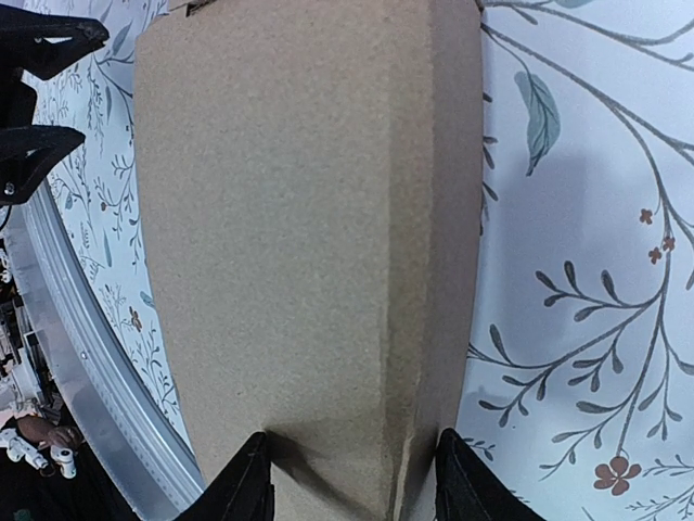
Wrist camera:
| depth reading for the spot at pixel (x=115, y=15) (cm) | 18 |
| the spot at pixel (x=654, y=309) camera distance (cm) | 8 |
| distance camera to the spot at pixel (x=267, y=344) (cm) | 8 |
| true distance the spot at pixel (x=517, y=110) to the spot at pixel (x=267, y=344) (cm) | 9 |
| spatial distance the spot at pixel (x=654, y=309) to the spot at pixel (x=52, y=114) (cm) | 46 |
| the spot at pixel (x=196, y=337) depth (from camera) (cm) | 10 |
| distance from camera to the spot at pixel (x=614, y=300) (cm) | 8 |
